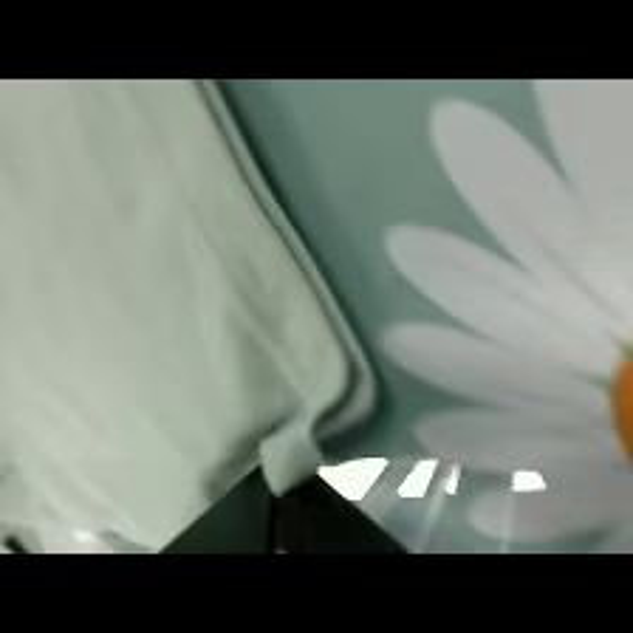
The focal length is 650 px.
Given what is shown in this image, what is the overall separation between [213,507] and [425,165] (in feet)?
0.303

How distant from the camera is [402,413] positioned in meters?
0.134

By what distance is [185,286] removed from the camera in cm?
15.2

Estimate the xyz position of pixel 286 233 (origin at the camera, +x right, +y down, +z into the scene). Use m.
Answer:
(0.002, -0.023, 0.125)

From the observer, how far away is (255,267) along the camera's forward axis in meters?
0.135

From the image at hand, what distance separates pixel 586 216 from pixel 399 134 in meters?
0.030

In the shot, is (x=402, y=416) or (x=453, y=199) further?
(x=402, y=416)

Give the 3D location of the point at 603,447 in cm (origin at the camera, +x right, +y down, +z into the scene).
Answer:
(5.5, 1.6, 10.9)

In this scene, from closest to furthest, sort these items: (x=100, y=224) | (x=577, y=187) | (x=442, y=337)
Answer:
(x=577, y=187) < (x=442, y=337) < (x=100, y=224)

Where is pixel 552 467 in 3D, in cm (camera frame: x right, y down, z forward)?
(5.1, 2.1, 11.8)

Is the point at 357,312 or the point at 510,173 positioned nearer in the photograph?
the point at 510,173

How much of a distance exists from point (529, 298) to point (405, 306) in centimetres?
2.3

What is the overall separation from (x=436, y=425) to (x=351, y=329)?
1.02 inches

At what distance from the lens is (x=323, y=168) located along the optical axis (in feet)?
0.368

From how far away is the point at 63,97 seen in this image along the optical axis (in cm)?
14.4

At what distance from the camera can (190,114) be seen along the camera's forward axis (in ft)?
0.403

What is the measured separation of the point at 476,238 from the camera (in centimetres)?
10.2

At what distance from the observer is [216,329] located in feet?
0.497

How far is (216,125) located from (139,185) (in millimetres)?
30

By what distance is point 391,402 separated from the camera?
13.5 cm

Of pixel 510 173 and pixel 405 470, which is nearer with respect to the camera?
pixel 510 173

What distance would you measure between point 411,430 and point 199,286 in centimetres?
5.7

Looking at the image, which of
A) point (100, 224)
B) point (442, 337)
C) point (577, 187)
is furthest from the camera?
point (100, 224)
